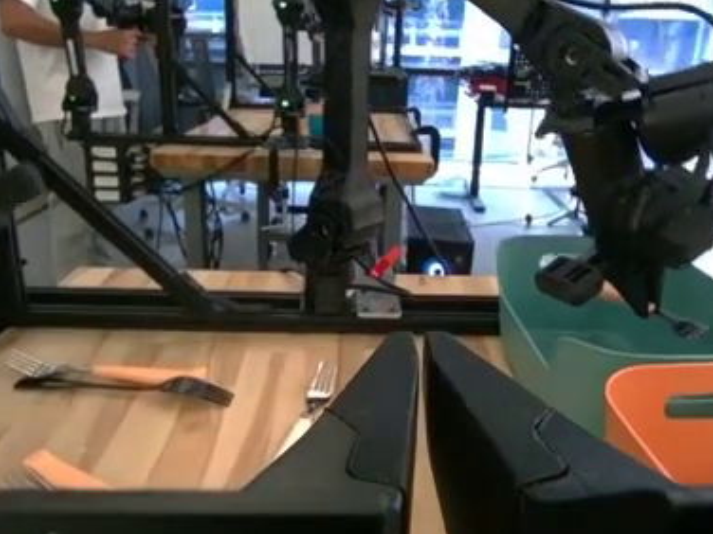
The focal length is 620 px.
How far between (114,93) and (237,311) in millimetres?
1727

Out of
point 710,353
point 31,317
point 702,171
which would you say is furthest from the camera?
point 31,317

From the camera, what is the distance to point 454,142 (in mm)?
4417

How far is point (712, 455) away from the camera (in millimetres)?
427

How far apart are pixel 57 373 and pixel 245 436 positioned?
0.723 ft

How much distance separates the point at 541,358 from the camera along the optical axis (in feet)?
1.679

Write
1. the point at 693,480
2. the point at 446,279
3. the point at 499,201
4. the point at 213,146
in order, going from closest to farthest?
the point at 693,480, the point at 446,279, the point at 213,146, the point at 499,201

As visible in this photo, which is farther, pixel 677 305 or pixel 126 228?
pixel 126 228

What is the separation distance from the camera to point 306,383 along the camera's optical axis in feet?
2.006

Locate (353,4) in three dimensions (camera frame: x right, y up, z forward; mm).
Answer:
(-2, 250, 584)

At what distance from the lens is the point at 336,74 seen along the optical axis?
0.625m

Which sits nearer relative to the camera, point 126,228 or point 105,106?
point 126,228

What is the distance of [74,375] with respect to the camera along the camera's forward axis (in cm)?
61.0

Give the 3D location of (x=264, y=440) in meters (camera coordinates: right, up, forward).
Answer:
(-0.077, -0.146, 0.523)

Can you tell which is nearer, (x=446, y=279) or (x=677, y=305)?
(x=677, y=305)

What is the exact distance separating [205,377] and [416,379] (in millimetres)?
568

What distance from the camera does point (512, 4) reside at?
20.00 inches

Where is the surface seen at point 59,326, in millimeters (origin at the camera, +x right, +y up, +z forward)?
(-346, -69, 727)

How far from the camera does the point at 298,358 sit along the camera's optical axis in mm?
658

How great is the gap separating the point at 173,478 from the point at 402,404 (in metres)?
0.451

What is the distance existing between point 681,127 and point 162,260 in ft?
1.771

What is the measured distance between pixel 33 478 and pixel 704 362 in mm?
494

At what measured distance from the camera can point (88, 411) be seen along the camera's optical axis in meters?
0.561
